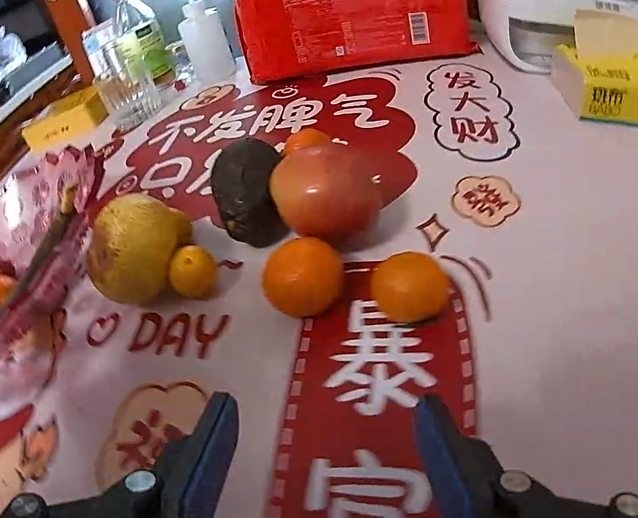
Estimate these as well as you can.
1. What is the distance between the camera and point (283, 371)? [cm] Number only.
21.6
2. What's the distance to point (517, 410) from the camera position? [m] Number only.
0.173
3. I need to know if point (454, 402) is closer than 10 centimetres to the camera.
Nope
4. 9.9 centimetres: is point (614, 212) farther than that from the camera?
Yep
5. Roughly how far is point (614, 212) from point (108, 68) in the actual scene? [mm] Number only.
796
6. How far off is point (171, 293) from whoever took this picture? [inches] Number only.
10.8
